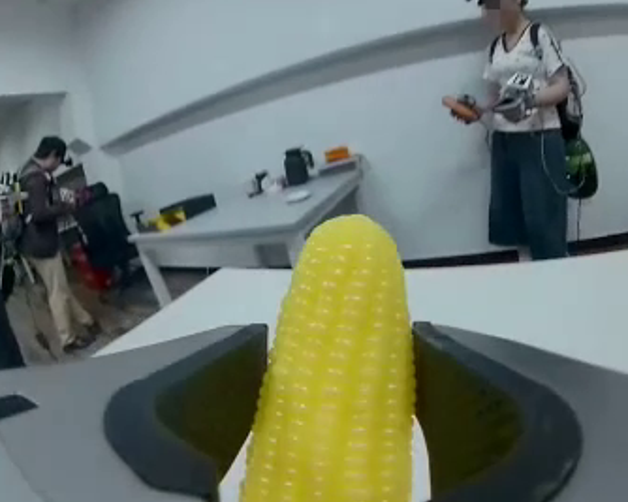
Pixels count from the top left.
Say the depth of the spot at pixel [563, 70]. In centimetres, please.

76.0 centimetres

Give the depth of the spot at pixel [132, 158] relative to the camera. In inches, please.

98.4 inches

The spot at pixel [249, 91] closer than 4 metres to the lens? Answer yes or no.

yes

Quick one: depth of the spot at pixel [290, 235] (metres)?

0.981 metres

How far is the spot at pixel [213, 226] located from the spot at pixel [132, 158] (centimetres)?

208.7 centimetres

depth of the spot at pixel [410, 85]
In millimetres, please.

1411 millimetres

